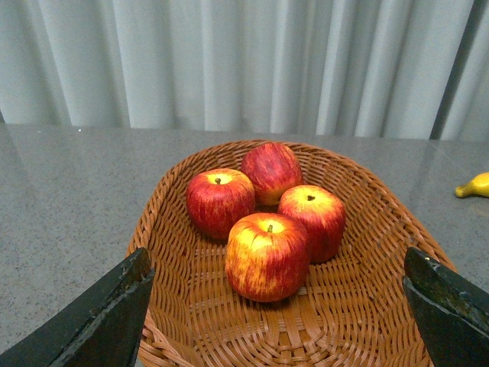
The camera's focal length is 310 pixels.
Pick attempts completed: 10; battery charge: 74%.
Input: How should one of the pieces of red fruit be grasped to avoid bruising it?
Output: Gently, around its sides.
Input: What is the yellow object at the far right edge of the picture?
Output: It appears to be a banana, only partly in view.
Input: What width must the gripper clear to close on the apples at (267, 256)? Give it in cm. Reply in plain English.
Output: To fit around the apples at (267, 256), the fingers should spread 7 centimeters.
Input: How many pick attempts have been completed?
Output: A total of 10 pick attempts have been completed.
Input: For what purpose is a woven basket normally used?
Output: It is normally used for holding, storing or carrying items.
